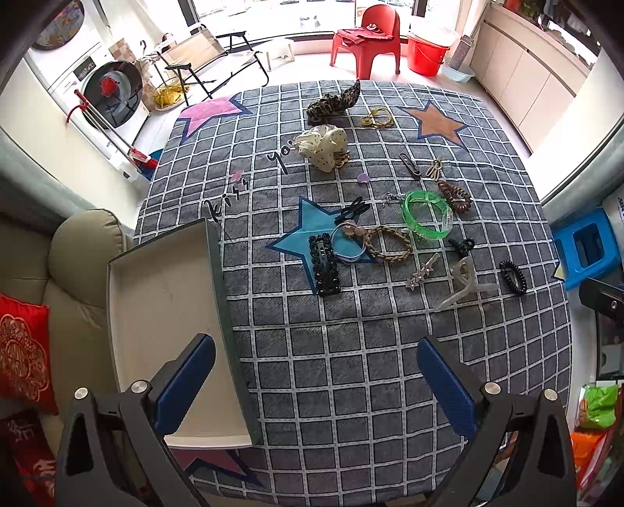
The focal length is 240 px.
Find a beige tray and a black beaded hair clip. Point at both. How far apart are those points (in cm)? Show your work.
Beige tray: at (163, 286), depth: about 30.1 cm
Black beaded hair clip: at (323, 259), depth: about 29.7 cm
Difference across the image: about 23.4 cm
Depth difference = 30.1 - 29.7 = 0.4 cm
Distance = sqrt(difference across the image^2 + depth difference^2) = sqrt(23.4^2 + 0.4^2) = 23.4 cm
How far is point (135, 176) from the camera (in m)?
1.039
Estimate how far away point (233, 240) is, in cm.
31.7
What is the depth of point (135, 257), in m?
0.302
